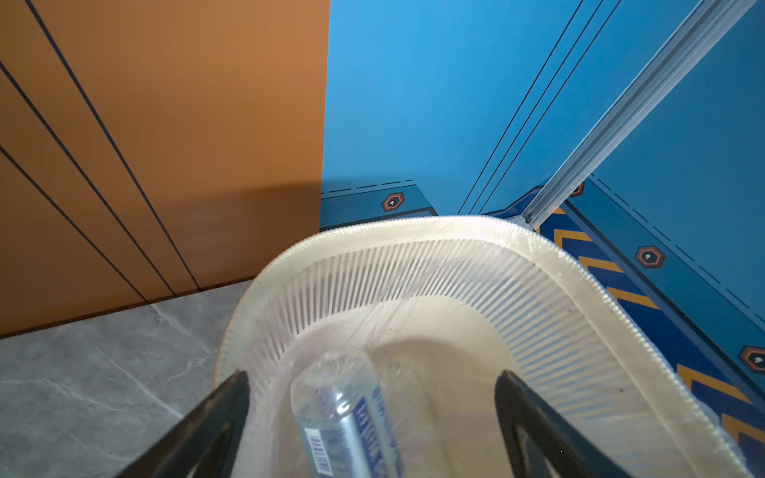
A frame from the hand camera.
What distance lies between the liner at pixel column 517, row 231 and the tips of the gripper (centimeters)?
17.1 centimetres
